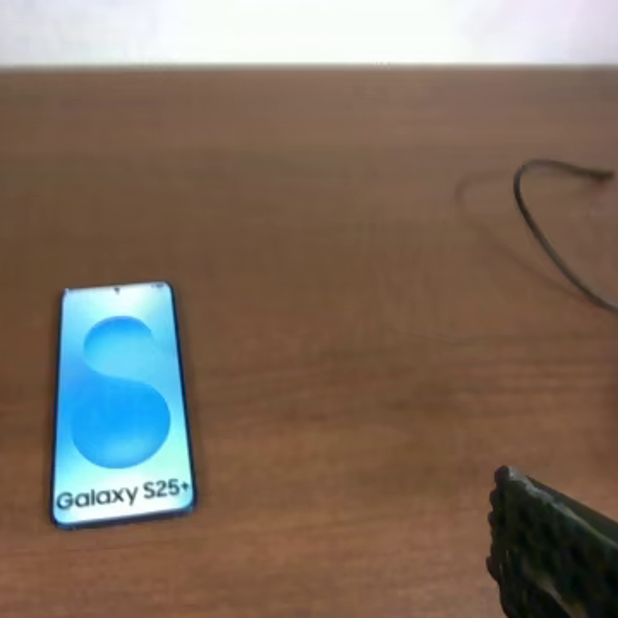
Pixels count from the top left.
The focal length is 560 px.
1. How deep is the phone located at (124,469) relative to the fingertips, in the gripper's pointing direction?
6.2 inches
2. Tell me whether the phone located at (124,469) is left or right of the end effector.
left
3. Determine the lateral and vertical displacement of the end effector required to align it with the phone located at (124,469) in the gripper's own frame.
2.3 inches left, 5.2 inches down
